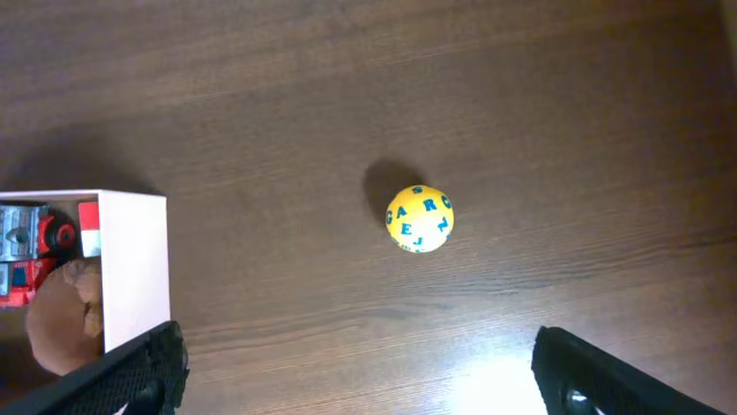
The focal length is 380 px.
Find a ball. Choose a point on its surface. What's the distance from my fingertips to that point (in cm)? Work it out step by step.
Where the fingertips would meet: pixel (364, 343), depth ~ 9.5 cm
Ball: pixel (420, 218), depth ~ 34.2 cm
Forward = object depth - fingertip depth = 34.2 - 9.5 = 24.7 cm
Right of the fingertips ~ 5.1 cm
Down from the fingertips ~ -2.4 cm
Distance = sqrt(forward**2 + right**2 + down**2) = sqrt(24.7**2 + 5.1**2 + (-2.4)**2) = 25.3 cm
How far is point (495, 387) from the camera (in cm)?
40.3
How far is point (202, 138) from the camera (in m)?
0.402
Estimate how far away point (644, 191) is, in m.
0.417
